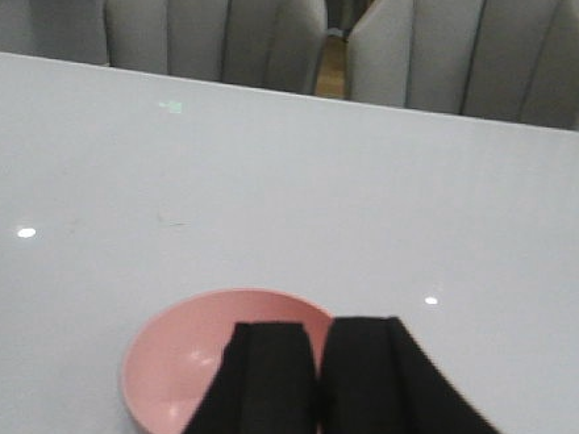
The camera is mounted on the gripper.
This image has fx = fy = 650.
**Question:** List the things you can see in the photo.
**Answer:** A pink bowl, a white table, black gripper fingers and grey padded panels are in view.

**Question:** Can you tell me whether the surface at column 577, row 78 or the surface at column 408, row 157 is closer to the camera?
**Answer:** surface at column 408, row 157

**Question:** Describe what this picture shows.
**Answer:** A black two-fingered gripper is over a pink bowl on a white table, with grey padded panels behind the table.

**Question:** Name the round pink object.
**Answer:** A bowl

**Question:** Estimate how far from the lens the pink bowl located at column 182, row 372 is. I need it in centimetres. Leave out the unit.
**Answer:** 40.9

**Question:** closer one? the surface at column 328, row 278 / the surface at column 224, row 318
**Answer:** surface at column 224, row 318

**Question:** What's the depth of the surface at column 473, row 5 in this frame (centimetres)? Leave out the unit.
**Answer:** 126.4

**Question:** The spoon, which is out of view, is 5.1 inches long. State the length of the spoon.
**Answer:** The spoon is 5.1 inches long.

